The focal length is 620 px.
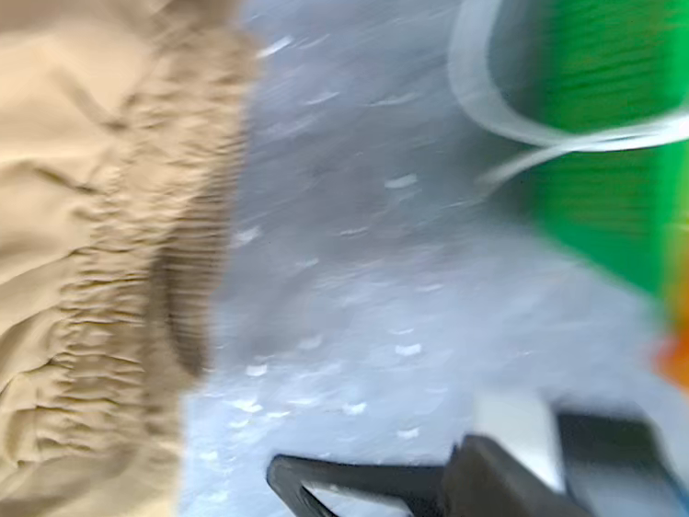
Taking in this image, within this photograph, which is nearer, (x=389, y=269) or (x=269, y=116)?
(x=269, y=116)

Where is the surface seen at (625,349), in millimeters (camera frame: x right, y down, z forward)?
(225, 63, 657)

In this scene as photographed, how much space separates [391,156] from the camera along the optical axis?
1.253 ft

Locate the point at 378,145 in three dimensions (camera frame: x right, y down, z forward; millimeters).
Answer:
(17, -61, 372)

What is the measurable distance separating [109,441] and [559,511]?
206 millimetres

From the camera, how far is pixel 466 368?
495 millimetres

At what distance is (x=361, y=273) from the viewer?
392 mm

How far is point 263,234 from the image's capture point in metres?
0.329

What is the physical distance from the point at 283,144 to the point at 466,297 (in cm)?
19.9

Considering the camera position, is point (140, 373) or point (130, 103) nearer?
point (130, 103)

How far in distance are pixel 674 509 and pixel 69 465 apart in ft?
0.640

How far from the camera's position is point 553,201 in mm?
472

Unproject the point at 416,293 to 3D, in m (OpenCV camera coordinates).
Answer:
(0.039, 0.017, 0.432)

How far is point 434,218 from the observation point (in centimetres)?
42.5

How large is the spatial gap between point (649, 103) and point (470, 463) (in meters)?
0.333

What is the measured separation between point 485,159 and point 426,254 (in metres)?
0.072

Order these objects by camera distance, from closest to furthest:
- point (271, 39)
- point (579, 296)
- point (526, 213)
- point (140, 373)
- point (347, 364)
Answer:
point (140, 373), point (271, 39), point (347, 364), point (526, 213), point (579, 296)

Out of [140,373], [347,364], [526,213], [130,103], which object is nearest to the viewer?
[130,103]

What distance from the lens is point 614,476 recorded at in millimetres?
197

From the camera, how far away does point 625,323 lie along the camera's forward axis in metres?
0.645

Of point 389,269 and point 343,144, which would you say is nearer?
point 343,144

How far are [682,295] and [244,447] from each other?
0.803ft

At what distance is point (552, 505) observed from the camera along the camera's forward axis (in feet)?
0.320
